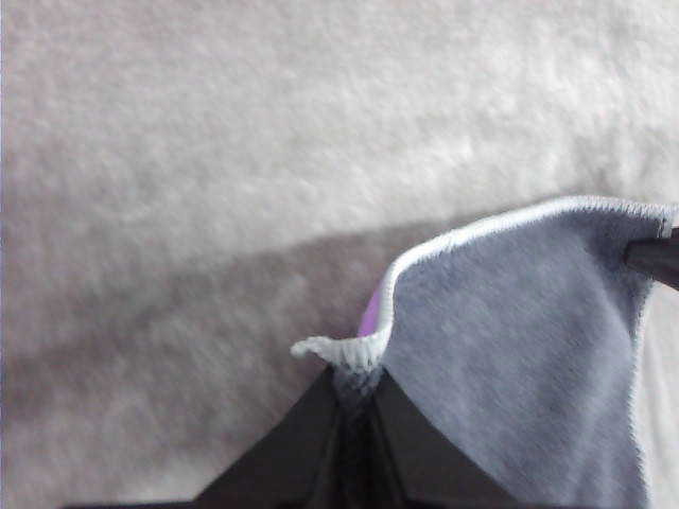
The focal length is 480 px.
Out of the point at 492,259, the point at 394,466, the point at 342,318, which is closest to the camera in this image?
the point at 394,466

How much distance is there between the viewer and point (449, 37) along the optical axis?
0.18 m

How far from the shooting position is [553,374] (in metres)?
0.21

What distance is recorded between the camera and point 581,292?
0.22 meters

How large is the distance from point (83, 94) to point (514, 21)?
0.17 m

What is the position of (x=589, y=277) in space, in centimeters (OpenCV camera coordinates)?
(11.0, 1.1, 22.7)

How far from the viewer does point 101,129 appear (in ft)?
0.35

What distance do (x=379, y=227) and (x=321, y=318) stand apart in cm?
3.6

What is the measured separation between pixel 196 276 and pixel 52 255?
3.1 centimetres

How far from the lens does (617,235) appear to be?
235 millimetres

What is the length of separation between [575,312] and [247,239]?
0.524ft

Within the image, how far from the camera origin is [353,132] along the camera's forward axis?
151mm

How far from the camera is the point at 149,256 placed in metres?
0.11

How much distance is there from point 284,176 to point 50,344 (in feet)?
0.23

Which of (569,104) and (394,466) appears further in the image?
(569,104)

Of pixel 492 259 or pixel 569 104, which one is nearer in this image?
pixel 492 259

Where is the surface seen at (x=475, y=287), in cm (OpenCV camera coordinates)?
(4.7, 1.3, 18.4)

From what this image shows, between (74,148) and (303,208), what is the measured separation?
58mm

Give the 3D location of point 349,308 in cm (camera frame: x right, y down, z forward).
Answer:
(-0.1, 1.7, 14.9)

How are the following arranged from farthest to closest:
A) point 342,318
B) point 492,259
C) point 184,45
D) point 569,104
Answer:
point 569,104
point 492,259
point 342,318
point 184,45

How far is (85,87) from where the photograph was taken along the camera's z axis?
106 mm

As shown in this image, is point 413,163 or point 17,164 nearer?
point 17,164

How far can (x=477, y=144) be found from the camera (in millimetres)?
188
